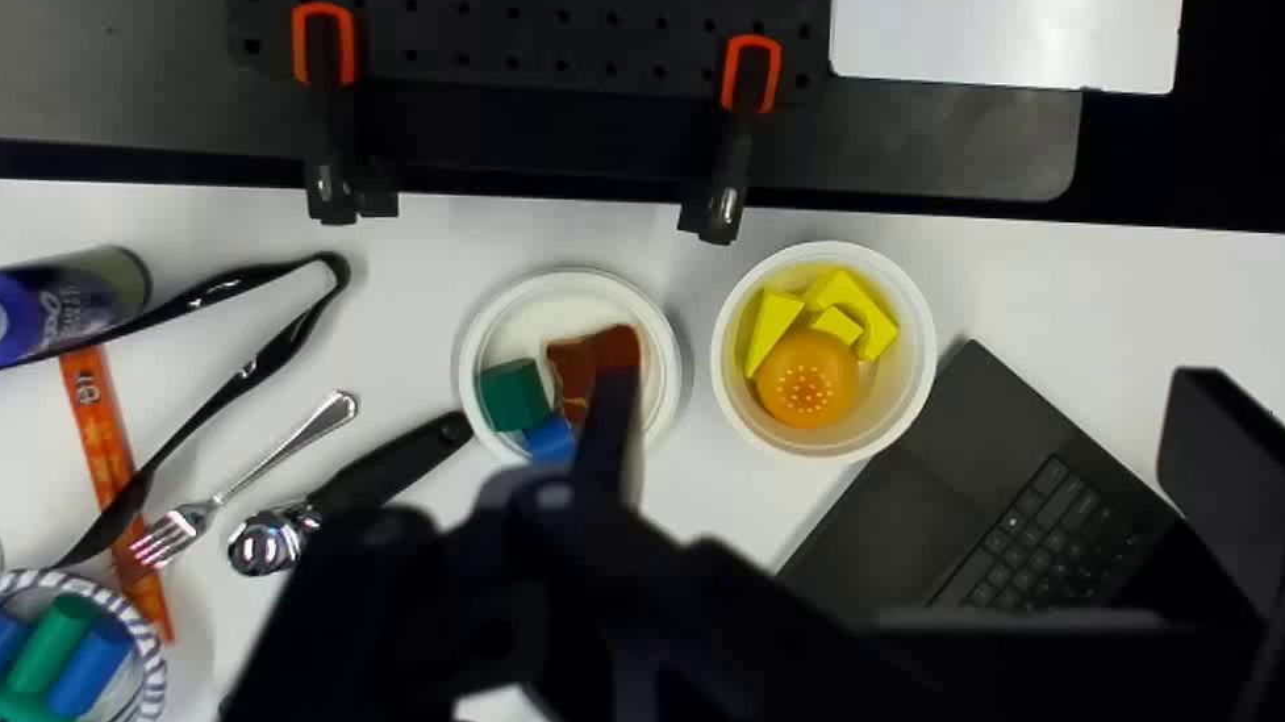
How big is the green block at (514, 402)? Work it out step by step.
Physical span ≈ 4.6 cm
Edge pixels: (503, 365), (522, 430)
Apparent span = √((522 - 503)² + (430 - 365)²) = 68 px
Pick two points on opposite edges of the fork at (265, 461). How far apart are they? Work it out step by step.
Physical span ≈ 17.8 cm
Edge pixels: (138, 561), (350, 395)
Apparent span = √((350 - 138)² + (561 - 395)²) = 269 px
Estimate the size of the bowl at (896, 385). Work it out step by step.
Physical span ≈ 15.1 cm
Edge pixels: (710, 352), (937, 352)
Apparent span = 937 - 710 = 227 px
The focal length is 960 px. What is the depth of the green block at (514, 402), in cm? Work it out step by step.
Distance from the camera = focal length · physical span / apparent span = 960 · 4.6 / 68 = 64.9 cm
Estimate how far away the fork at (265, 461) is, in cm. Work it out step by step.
Distance from the camera = focal length · physical span / apparent span = 960 · 17.8 / 269 = 63.5 cm
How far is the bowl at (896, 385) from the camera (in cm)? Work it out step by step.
Distance from the camera = focal length · physical span / apparent span = 960 · 15.1 / 227 = 63.9 cm
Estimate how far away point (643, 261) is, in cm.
67.0
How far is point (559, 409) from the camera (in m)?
0.667
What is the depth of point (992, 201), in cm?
70.6
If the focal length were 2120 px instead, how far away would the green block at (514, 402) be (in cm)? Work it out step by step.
Distance from the camera = focal length · physical span / apparent span = 2120 · 4.6 / 68 = 143.4 cm
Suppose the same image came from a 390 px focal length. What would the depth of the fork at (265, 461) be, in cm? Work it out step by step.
Distance from the camera = focal length · physical span / apparent span = 390 · 17.8 / 269 = 25.8 cm
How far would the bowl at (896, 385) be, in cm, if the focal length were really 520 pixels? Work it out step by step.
Distance from the camera = focal length · physical span / apparent span = 520 · 15.1 / 227 = 34.6 cm
